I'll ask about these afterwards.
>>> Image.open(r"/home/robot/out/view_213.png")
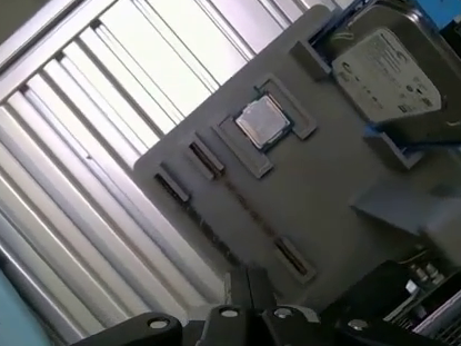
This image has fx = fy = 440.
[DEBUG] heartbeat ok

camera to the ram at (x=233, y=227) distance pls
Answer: around 36.1 cm
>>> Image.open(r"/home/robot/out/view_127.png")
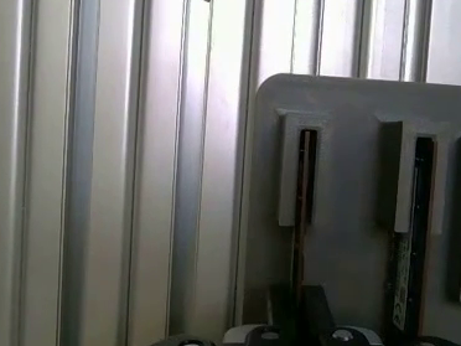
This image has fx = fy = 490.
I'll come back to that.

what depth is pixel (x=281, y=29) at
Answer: around 17.4 cm
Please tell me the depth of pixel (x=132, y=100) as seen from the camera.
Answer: around 17.8 cm
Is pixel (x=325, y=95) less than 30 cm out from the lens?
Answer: yes
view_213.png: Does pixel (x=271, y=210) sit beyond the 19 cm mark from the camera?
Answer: yes
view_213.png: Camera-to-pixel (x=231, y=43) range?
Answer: around 35.8 cm
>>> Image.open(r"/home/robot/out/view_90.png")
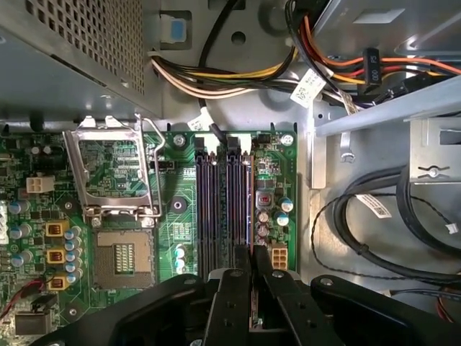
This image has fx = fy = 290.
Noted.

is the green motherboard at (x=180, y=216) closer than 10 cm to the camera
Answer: no
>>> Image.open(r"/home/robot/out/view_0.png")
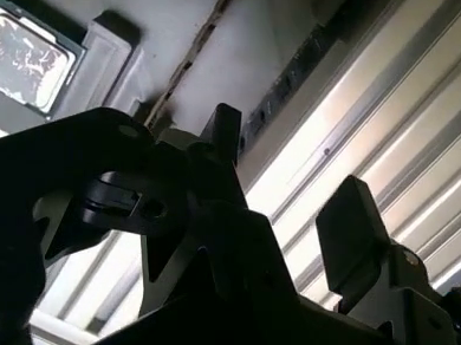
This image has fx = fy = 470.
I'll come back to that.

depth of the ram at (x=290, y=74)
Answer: around 19.1 cm
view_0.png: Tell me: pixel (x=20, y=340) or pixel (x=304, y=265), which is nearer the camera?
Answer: pixel (x=20, y=340)
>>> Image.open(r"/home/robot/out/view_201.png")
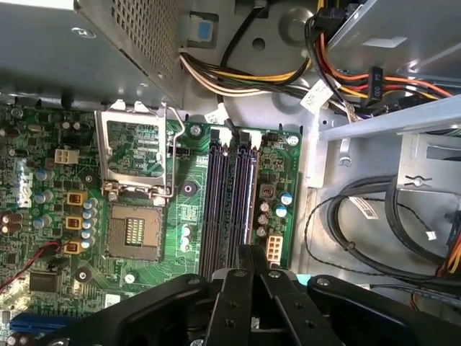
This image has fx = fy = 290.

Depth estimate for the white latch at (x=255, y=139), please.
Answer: around 19.3 cm
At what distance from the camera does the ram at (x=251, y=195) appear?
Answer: around 19.8 cm
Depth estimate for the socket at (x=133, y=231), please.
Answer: around 21.3 cm
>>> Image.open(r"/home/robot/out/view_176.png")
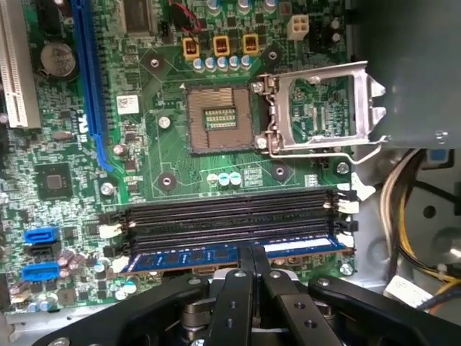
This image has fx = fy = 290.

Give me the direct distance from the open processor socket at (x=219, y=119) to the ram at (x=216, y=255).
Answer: around 8.4 cm
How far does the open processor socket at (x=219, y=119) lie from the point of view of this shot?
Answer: around 18.2 cm
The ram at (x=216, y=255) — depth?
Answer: around 17.3 cm
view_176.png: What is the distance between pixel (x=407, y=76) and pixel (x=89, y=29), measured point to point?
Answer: around 17.8 cm
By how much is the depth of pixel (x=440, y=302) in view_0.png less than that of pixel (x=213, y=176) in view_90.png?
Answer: 7.7 cm
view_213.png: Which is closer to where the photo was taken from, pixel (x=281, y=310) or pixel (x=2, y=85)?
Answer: pixel (x=281, y=310)
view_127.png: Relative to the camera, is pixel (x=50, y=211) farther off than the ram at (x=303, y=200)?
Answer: yes
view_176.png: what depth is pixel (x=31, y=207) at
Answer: around 18.2 cm
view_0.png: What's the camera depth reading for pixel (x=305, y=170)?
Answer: around 22.3 cm
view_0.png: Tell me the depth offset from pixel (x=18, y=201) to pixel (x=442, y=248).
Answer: around 15.6 cm
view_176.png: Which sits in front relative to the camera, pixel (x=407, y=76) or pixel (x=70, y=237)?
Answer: pixel (x=407, y=76)
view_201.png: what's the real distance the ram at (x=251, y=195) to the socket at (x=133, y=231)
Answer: around 9.3 cm
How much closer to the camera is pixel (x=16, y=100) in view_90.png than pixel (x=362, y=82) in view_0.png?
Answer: 7.1 cm
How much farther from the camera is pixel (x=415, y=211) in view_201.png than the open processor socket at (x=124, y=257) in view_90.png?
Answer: 3.5 cm
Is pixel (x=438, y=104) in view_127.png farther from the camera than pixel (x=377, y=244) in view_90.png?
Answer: no
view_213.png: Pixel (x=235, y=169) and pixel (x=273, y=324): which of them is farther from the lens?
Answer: pixel (x=235, y=169)
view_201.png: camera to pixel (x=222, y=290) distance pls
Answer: around 10.3 cm
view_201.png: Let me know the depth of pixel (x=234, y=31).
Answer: around 21.3 cm
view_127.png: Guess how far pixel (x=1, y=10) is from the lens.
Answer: around 17.6 cm
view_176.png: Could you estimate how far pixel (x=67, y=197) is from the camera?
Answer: around 18.3 cm
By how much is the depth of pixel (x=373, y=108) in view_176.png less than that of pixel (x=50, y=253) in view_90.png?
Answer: 2.6 cm
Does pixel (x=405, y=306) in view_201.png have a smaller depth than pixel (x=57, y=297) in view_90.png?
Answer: yes
